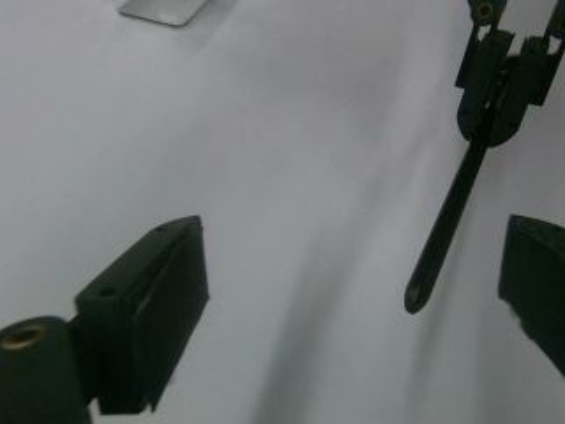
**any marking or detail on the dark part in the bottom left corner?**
Yes, it has a round brass-coloured ring on it.

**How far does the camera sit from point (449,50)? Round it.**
I'd say 25 cm.

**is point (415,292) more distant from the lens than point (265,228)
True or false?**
false

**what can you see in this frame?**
A second black gripper with a thin black rod, part of a shiny silver-grey object at the top left, and this camera's own black gripper fingers.

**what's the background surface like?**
plain, smooth white or light grey surface

